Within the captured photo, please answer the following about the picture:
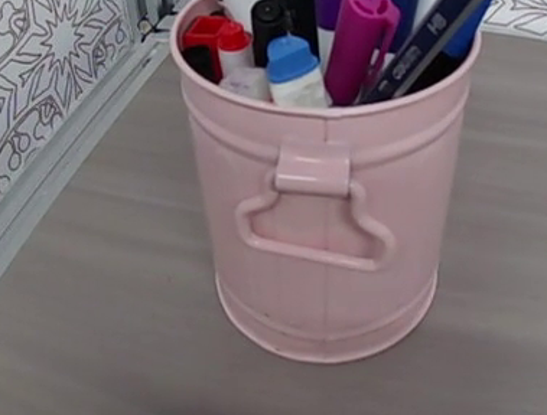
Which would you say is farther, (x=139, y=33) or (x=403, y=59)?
(x=139, y=33)

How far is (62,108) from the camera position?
41.4 centimetres

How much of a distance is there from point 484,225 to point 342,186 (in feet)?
0.459

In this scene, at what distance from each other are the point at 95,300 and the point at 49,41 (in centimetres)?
22.2

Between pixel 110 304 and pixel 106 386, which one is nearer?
pixel 106 386

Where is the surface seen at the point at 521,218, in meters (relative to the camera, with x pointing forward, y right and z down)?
(0.271, 0.118, 0.006)

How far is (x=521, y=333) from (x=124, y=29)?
0.390m

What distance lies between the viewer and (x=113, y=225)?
28.2 cm

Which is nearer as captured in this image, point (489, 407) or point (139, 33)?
point (489, 407)

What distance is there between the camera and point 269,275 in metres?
0.198

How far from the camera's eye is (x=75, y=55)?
421 mm

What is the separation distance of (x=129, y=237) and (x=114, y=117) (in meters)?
0.102

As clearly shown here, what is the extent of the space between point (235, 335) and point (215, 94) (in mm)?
111

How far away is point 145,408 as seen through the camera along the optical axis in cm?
21.2

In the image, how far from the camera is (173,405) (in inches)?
8.39

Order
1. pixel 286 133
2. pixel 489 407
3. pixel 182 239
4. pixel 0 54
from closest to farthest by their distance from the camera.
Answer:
pixel 286 133, pixel 489 407, pixel 182 239, pixel 0 54

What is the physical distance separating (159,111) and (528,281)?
0.224m

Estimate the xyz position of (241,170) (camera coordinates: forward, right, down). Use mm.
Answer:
(172, -9, -10)

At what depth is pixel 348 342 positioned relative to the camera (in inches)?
8.45

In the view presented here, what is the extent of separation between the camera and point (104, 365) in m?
0.226

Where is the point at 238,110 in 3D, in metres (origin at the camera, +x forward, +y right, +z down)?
(0.158, -0.009, -0.025)

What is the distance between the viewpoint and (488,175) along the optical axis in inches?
11.58

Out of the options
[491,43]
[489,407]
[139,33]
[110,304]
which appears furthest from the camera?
[139,33]
